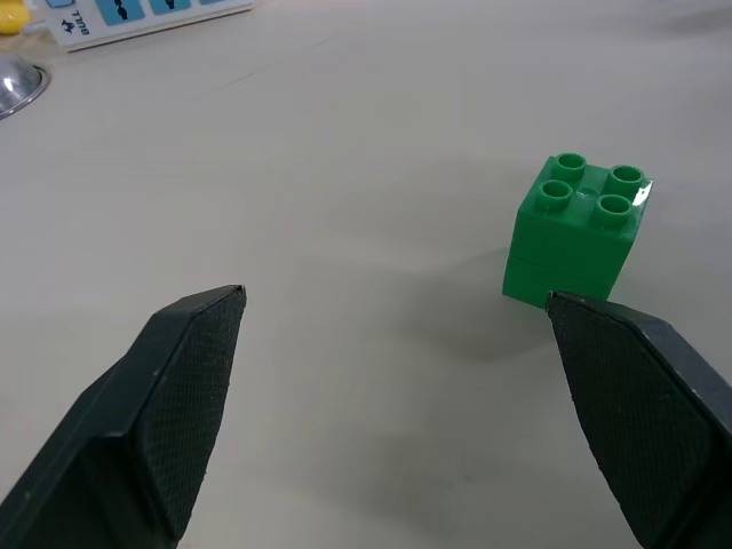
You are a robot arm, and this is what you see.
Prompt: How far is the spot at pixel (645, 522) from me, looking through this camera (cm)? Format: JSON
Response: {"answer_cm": 6.6}

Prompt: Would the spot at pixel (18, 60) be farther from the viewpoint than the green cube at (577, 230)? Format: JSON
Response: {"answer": true}

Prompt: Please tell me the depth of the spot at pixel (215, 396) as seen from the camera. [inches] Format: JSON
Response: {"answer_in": 3.2}

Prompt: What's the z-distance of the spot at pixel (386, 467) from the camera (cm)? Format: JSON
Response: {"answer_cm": 12.0}

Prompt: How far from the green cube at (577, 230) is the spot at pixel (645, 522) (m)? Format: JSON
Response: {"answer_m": 0.082}

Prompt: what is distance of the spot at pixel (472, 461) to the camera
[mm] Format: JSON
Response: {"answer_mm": 115}

